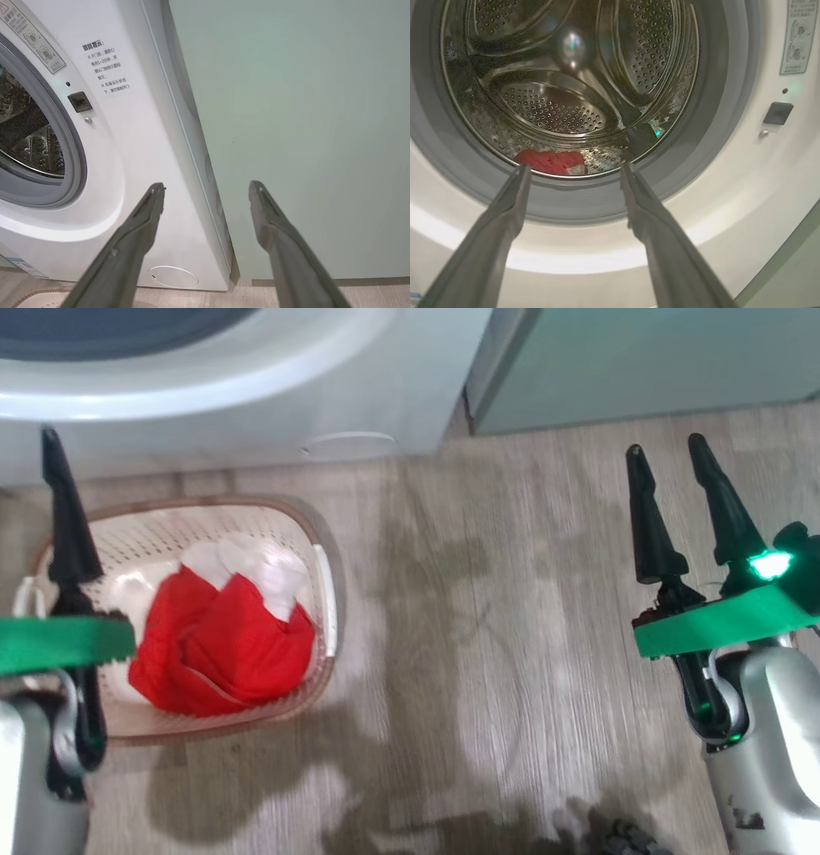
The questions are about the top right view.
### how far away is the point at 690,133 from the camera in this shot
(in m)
0.262 metres.

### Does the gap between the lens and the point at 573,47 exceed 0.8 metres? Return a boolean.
False

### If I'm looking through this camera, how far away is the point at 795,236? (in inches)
14.2 inches.

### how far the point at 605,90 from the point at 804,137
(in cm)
43.1 centimetres.

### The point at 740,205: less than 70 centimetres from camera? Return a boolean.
True

